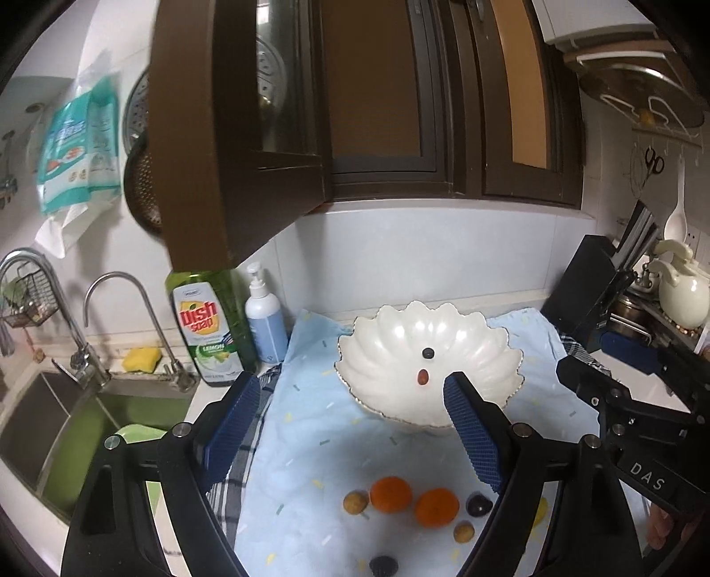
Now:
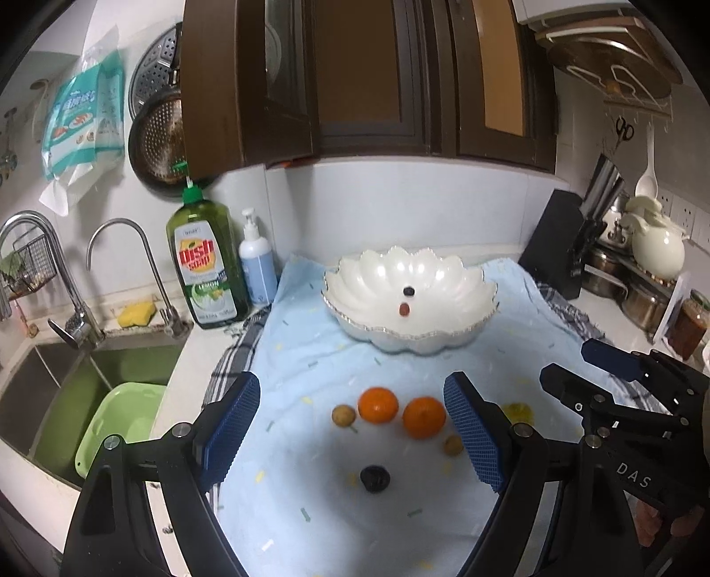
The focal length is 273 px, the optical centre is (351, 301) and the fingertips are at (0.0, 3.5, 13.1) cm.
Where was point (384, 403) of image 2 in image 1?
[398, 493]
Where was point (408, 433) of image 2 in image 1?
[420, 522]
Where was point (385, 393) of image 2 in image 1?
[399, 483]
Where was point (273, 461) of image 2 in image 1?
[283, 544]
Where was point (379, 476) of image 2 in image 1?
[388, 565]
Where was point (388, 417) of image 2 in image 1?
[400, 507]
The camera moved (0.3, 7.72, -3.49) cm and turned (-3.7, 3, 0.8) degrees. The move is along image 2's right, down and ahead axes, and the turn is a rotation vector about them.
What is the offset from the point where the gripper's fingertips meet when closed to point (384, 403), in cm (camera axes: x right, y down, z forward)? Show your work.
Match in image 1: (398, 493)
Lens distortion: too large to triangulate
Estimated depth: about 27.8 cm
Right of the camera: about 3.6 cm
Down from the camera: about 10.9 cm
Offset = (right, down, depth) - fingertips = (3.6, 10.9, 27.8) - (0.0, 3.5, 13.1) = (3.6, 7.4, 14.7) cm
Between the fingers? no
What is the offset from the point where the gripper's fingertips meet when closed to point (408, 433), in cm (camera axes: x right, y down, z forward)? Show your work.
Match in image 1: (420, 522)
Lens distortion: too large to triangulate
Estimated depth: about 26.4 cm
Right of the camera: about 6.1 cm
Down from the camera: about 14.1 cm
Offset = (right, down, depth) - fingertips = (6.1, 14.1, 26.4) - (0.0, 3.5, 13.1) = (6.1, 10.6, 13.3) cm
Between the fingers? no
